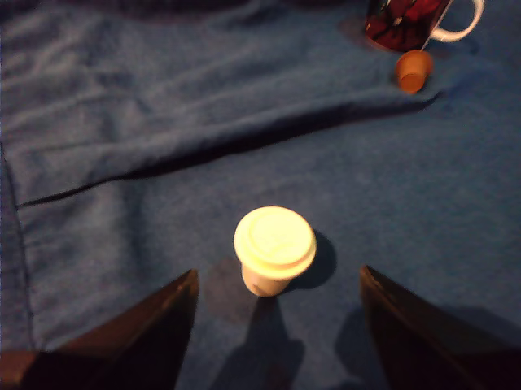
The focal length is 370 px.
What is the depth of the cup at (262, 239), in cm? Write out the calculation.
Actual size ≈ 3.4 cm
Edge pixels: (243, 218), (296, 275)
Size in pixels = √((296 - 243)² + (275 - 218)²) = 78 px
Depth = focal length × actual size / size in pixels = 370 × 3.4 / 78 = 16.1 cm
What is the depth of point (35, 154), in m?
0.204
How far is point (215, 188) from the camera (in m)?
0.219
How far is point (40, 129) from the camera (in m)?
0.219
